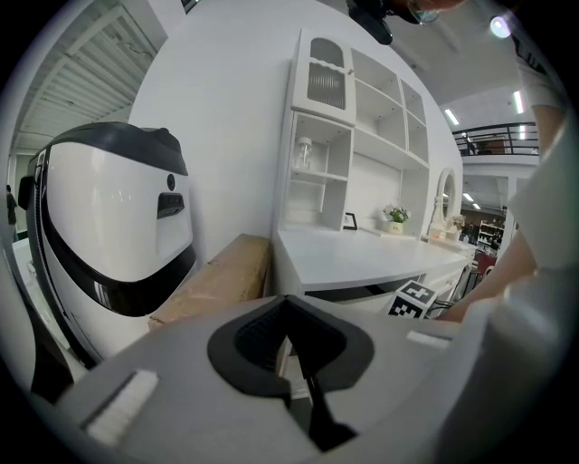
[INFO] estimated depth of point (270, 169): 70.3 cm
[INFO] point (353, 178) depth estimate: 81.1 cm
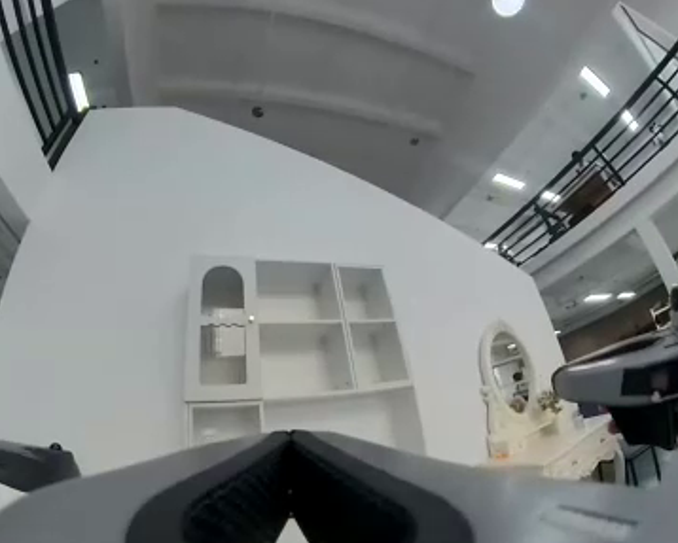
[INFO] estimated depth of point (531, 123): 473.0 cm
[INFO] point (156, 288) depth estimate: 126.8 cm
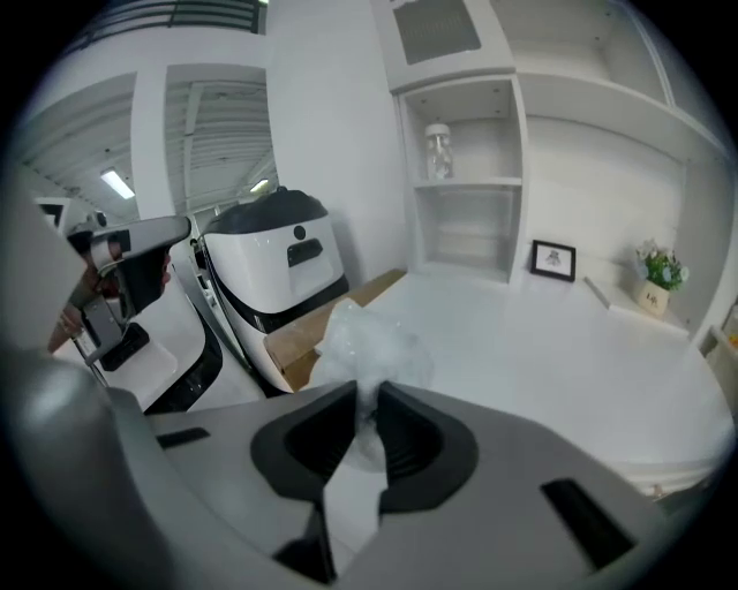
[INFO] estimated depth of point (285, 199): 52.7 cm
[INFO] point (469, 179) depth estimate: 31.4 cm
